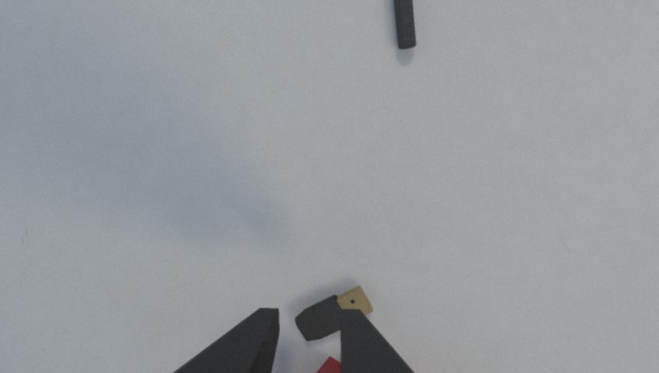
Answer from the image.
What distance is there between the USB stick near x=328, y=314 and the spot at x=382, y=95, in mm? Just the number. Answer: 96
So how far away from us is the USB stick near x=328, y=314 in this picture, in mm? Just the number. Answer: 154
Of the two, the spot at x=47, y=260 and the spot at x=172, y=61, which is closest to the camera? Answer: spot at x=172, y=61
